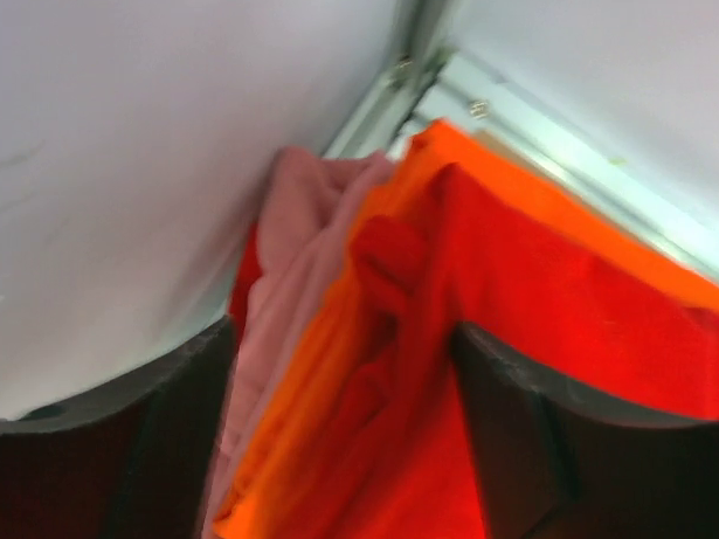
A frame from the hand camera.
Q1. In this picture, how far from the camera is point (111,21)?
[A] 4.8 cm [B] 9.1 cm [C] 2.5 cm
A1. [B]

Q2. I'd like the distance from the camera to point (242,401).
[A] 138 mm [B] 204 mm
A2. [B]

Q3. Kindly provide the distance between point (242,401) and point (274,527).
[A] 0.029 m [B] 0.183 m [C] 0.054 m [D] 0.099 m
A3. [C]

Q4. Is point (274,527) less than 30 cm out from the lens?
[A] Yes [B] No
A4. [A]

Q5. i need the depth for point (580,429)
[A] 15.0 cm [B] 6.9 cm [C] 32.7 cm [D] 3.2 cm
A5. [B]

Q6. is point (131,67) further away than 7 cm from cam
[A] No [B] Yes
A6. [B]

